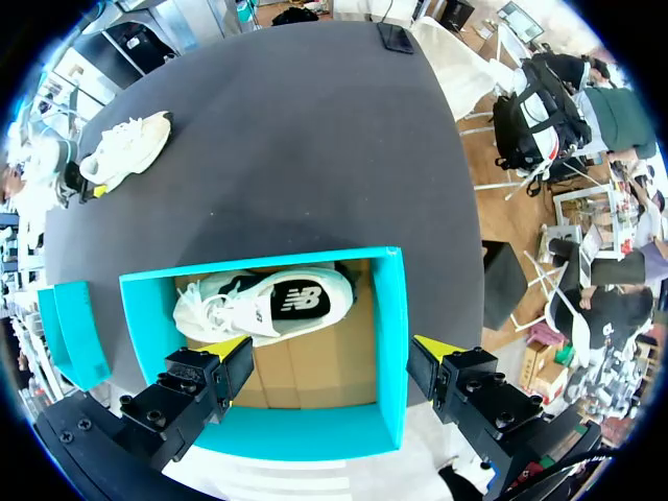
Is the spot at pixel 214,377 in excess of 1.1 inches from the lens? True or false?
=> true
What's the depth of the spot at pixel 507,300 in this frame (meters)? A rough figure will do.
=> 0.70
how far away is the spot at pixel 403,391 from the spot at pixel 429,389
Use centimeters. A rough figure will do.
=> 18
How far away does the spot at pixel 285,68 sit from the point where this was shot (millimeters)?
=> 344
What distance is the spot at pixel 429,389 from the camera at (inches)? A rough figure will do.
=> 3
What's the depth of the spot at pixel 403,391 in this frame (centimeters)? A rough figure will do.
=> 22
